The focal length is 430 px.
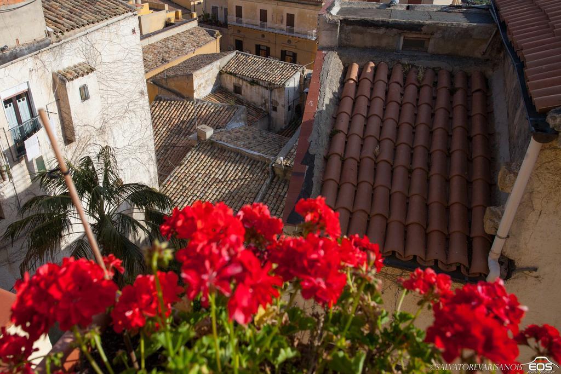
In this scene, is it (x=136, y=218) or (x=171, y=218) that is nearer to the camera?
(x=171, y=218)

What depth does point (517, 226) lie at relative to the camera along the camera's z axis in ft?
14.1

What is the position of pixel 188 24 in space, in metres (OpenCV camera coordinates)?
(-5.75, -10.14, 27.08)

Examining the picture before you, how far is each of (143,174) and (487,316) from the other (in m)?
11.1

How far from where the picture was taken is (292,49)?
103ft

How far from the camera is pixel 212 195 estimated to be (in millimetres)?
14125

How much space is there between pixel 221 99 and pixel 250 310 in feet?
69.0

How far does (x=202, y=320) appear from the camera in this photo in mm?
2869

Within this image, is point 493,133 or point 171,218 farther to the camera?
point 493,133

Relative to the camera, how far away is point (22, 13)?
7383 mm

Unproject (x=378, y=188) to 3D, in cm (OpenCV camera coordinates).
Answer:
(118, 2, 525)

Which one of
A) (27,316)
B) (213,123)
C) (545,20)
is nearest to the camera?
(27,316)

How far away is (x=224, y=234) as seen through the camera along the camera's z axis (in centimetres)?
214

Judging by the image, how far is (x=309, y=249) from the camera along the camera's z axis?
2.22 metres

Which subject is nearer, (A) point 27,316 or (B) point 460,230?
(A) point 27,316

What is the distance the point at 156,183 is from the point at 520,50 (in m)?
10.3

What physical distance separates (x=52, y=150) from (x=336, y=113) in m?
5.85

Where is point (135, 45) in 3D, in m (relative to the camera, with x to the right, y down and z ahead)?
(-3.52, -3.45, 10.56)

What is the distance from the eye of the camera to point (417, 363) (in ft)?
8.19

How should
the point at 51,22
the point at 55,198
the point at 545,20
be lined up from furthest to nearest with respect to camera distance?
the point at 51,22 > the point at 55,198 > the point at 545,20

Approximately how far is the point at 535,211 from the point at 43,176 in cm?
706

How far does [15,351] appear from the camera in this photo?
236 centimetres

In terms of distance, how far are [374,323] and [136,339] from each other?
66.1 inches
